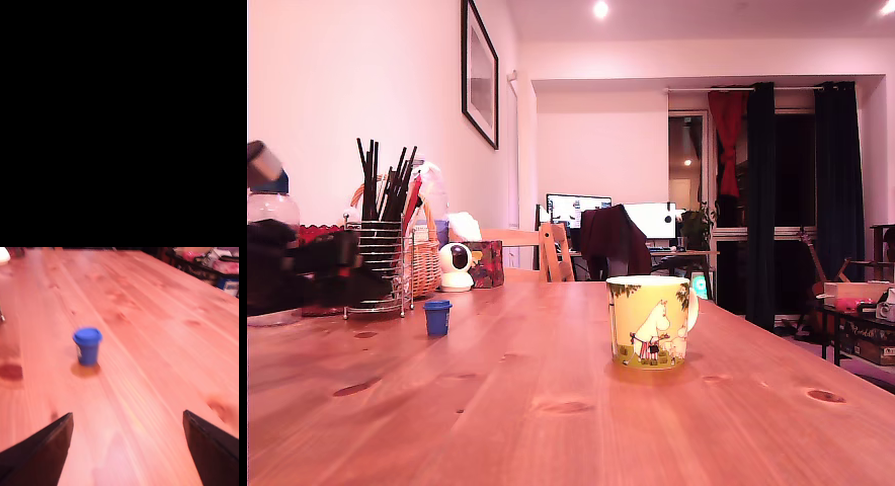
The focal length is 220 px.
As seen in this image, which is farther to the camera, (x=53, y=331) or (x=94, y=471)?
(x=53, y=331)

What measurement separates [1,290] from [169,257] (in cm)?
269.8

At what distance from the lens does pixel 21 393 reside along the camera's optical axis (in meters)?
0.24

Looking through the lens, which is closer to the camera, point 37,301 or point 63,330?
point 63,330

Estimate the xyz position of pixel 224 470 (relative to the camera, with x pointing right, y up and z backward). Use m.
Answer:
(0.039, -0.039, -0.084)

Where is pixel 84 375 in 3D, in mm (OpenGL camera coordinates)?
(-43, -11, -275)

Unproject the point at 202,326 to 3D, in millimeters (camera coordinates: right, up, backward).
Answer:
(154, 75, -418)

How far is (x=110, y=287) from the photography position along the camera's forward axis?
55.5cm

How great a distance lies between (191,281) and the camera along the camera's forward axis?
65.5 centimetres

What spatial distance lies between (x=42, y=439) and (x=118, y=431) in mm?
126

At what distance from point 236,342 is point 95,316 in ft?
0.81

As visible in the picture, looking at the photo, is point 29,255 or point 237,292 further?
point 237,292

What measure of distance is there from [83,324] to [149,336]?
115 millimetres

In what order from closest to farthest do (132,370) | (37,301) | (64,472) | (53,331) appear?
(64,472) < (132,370) < (53,331) < (37,301)

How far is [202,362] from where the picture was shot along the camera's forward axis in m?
0.32

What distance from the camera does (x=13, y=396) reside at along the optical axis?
9.32 inches

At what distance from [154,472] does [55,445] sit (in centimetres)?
11.2

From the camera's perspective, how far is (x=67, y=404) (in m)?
0.23

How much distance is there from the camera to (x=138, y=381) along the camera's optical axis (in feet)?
0.90

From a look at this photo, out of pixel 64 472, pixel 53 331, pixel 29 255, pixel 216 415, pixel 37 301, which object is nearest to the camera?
pixel 64 472

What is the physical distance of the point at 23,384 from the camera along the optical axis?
0.829 ft

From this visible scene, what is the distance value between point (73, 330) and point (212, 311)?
302mm

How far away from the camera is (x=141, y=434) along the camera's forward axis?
0.696 feet
